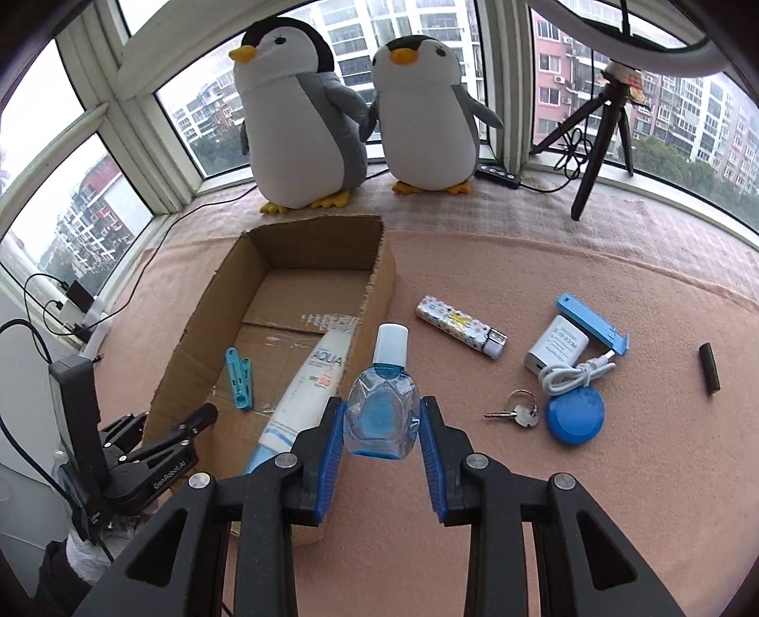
If the true camera distance of the tube at x=301, y=406 were mistakenly recorded as the distance of the small blue bottle at x=380, y=425, would the recorded value for the small blue bottle at x=380, y=425 be too high or too low?
(A) too low (B) too high
(B) too high
Which fits the blank to make this true, closer to or farther from: 'the small blue bottle at x=380, y=425 is ___ the camera than the tube at x=301, y=406'?
(A) farther from (B) closer to
(B) closer to
